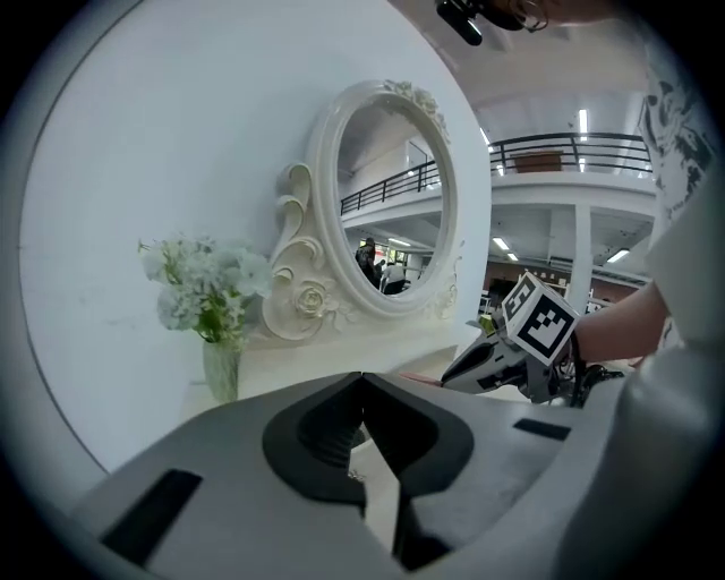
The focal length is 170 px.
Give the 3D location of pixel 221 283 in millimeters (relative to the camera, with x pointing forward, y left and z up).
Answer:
(141, 139, 6)

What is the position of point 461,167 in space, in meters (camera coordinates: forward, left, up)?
(0.560, -0.408, 0.508)

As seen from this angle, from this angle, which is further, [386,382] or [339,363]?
[339,363]

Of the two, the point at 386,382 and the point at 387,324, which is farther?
the point at 387,324

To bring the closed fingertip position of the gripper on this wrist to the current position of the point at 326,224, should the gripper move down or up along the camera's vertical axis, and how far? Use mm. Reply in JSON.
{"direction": "up", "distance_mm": 168}

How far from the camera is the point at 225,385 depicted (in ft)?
0.67

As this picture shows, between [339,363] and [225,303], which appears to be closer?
[225,303]

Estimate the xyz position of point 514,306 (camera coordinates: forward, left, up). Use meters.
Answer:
(0.166, -0.182, -0.020)

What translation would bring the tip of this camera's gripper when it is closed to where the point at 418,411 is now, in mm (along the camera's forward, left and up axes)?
(-48, -16, 2)

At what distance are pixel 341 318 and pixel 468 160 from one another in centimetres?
89.7

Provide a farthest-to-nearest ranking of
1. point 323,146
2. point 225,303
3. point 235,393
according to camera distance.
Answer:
point 323,146
point 235,393
point 225,303

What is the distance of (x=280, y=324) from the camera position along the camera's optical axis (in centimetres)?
28.1

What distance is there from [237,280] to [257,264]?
3.2 cm

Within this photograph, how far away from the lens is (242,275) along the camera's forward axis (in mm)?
162

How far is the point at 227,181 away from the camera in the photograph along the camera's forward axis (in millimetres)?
221

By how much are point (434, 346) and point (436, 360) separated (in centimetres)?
14.7

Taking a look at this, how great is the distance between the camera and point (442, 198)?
55.7 cm

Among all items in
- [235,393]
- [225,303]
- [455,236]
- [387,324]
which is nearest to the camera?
[225,303]

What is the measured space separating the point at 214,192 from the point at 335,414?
357 millimetres

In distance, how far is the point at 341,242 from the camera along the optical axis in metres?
0.31

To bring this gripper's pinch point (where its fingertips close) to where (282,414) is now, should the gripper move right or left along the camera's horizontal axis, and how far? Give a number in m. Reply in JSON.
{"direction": "left", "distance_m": 0.041}

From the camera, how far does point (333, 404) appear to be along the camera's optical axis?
0.248 feet

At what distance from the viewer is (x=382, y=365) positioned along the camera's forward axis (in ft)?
0.97

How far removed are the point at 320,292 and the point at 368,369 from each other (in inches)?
6.22

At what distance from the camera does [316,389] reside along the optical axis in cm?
8.3

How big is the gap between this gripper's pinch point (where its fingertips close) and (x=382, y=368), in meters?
0.20

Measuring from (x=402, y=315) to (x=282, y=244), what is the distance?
0.34 m
